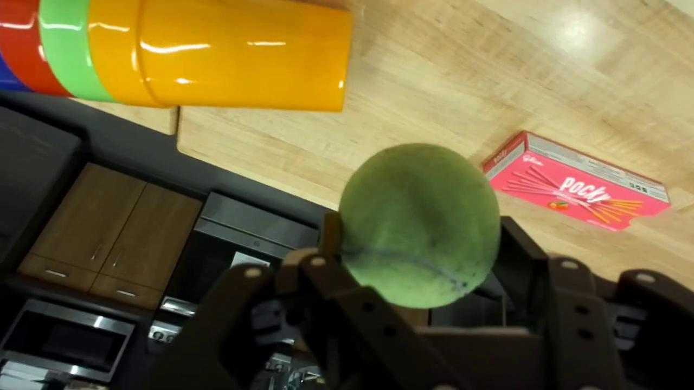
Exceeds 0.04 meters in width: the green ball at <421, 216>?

Yes

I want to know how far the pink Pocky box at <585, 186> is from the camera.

About 0.341 meters from the camera.

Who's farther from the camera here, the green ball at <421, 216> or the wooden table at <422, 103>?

The wooden table is farther.

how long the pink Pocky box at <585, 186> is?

Roughly 0.154 meters.

